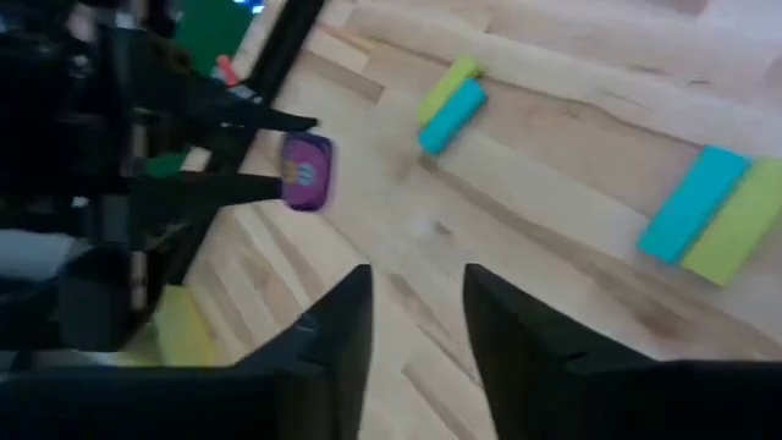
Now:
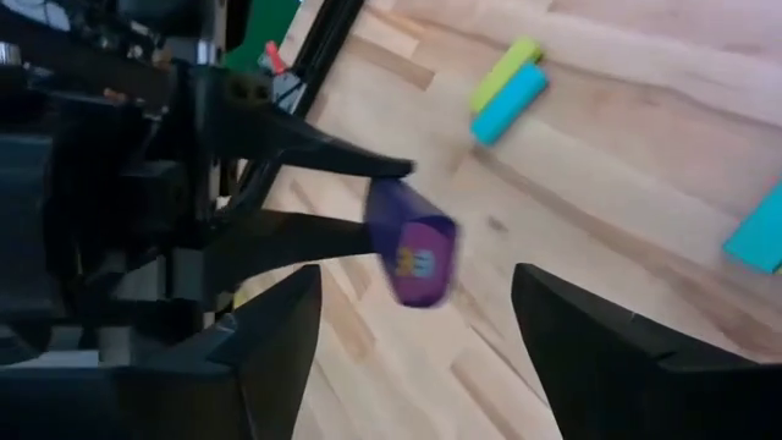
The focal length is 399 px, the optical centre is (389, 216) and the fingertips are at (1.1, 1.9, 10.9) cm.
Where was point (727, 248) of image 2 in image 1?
[641, 244]
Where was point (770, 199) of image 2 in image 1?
[672, 199]
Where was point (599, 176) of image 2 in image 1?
[533, 183]
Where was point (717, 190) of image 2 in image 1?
[631, 191]
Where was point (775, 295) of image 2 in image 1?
[680, 284]
